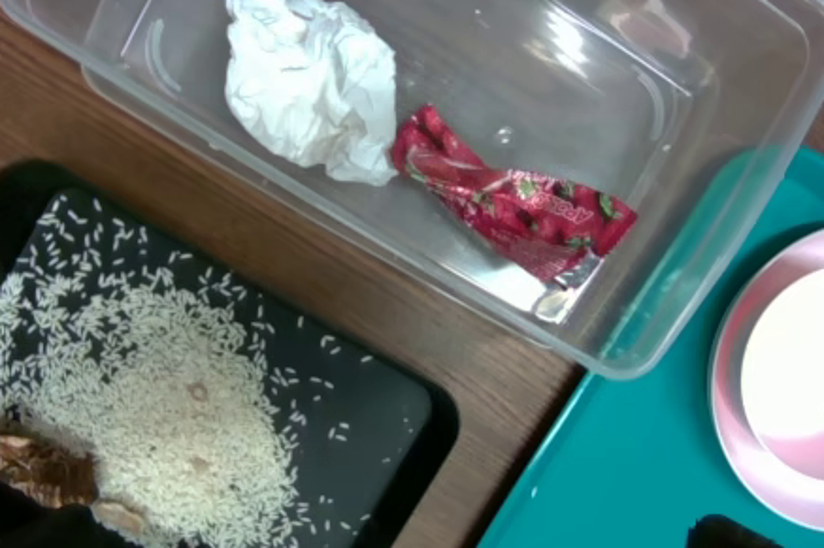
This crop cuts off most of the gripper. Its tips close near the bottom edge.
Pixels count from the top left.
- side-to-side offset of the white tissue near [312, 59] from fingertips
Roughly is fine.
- Something like 0.04 meters left.
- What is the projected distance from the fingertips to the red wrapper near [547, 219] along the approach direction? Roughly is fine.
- Approx. 0.23 meters.
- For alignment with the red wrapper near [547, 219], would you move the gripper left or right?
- Pretty sure it's right.
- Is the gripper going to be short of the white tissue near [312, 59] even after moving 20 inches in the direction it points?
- nope
